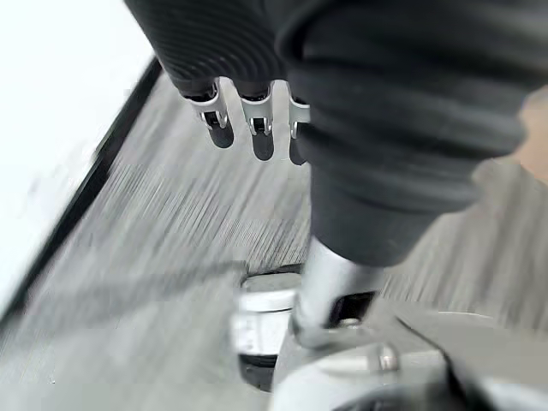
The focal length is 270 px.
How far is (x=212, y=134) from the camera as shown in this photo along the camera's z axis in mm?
175

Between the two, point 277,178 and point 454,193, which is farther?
point 277,178

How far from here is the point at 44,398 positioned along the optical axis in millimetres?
508

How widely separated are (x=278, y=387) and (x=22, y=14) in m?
0.571

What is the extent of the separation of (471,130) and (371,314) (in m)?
0.067

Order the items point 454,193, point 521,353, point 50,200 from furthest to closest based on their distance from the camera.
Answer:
point 50,200
point 521,353
point 454,193

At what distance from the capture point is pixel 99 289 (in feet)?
1.786

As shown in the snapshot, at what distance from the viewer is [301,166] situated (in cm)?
59.1

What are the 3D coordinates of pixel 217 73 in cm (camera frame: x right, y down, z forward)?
(-2.0, -4.6, 8.4)

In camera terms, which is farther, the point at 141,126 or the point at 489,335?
the point at 141,126

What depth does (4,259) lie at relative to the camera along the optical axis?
0.459 m

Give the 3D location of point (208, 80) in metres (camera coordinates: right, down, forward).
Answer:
(-0.028, -0.054, 0.105)

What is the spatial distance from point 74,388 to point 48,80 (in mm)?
557

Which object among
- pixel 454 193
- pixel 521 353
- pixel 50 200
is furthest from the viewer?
pixel 50 200

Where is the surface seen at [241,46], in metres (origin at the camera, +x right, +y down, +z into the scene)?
(-0.010, -0.043, 0.067)

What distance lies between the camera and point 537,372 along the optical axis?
74 millimetres

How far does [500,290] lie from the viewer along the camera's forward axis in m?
0.550

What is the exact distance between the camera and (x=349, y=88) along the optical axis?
5.0cm

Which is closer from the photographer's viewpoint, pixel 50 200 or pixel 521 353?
pixel 521 353

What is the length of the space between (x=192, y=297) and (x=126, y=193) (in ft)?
0.868

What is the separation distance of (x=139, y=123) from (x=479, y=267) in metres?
0.798

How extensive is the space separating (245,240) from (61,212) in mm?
367

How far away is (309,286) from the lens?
0.086 metres
